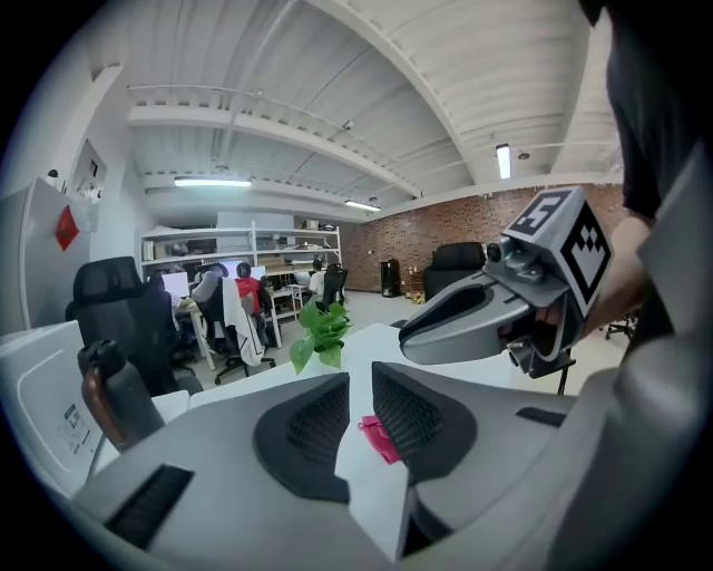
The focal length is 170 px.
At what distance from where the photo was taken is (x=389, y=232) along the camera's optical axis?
488.9cm

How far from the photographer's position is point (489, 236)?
3.36 meters

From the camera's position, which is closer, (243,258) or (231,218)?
(243,258)

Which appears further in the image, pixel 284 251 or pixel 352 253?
pixel 352 253

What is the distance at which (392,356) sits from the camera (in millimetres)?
536

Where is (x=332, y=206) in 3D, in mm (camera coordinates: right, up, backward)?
(-740, 2143, -4414)

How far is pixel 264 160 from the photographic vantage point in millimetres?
2164

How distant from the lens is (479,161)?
2.27 meters

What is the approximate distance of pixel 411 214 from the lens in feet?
14.60

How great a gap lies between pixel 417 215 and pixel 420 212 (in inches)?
5.13

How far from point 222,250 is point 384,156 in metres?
3.82

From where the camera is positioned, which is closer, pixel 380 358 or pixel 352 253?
pixel 380 358

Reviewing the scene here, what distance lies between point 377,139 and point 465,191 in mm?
2718

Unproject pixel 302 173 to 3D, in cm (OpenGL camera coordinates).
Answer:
(-110.1, 214.6, -283.9)

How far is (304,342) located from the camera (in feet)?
1.16

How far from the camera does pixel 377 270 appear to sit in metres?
5.24

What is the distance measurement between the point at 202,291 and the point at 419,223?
473.2 cm
